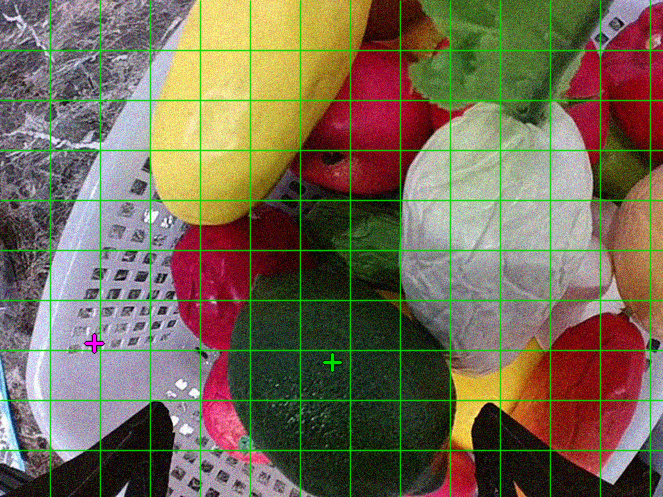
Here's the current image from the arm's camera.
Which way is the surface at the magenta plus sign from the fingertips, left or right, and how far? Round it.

Left by 11 centimeters.

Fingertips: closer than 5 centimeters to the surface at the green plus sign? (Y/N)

Y.

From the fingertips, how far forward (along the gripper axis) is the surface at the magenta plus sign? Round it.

About 5 centimeters.

